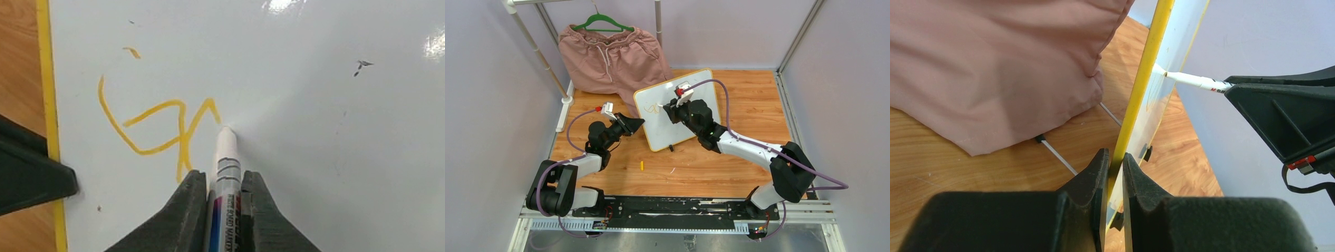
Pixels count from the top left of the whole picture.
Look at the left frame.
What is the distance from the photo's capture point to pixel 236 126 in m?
0.19

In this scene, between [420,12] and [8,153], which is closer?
[420,12]

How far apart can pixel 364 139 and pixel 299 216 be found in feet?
0.15

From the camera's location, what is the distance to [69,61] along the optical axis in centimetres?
20.3

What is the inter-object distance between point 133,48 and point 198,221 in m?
0.10

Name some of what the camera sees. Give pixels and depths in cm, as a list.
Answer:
- white marker [223, 236]: 11.0 cm

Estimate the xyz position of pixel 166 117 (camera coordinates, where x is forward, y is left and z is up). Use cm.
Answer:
(20.1, 2.3, 0.4)

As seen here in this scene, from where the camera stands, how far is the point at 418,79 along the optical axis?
16.1cm

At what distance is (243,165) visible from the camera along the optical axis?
0.650 ft

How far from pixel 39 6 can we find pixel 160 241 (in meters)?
0.14

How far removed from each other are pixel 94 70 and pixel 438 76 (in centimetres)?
13.3

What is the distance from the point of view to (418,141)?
16.8 cm

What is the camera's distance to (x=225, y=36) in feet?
0.59

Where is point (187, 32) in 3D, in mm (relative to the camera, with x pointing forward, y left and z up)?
(185, 13, 36)

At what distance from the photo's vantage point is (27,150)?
0.718 feet

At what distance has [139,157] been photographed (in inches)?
8.37

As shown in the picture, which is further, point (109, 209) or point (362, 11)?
point (109, 209)

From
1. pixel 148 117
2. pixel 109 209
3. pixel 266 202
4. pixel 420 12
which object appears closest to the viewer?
pixel 266 202
